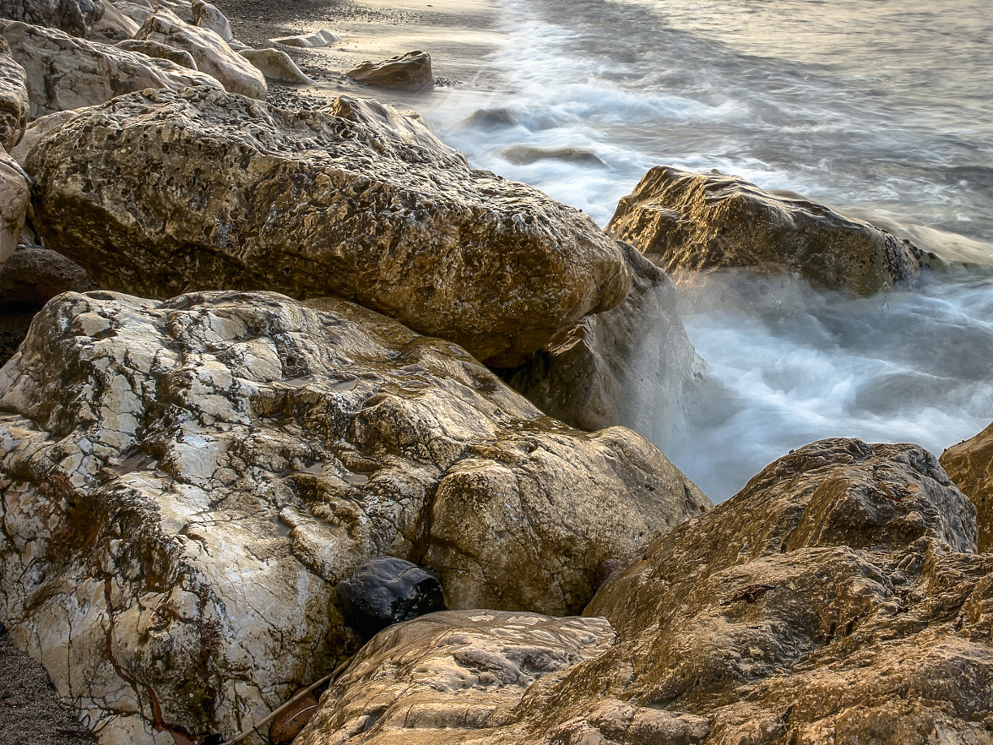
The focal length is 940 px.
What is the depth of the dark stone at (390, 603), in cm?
267.4
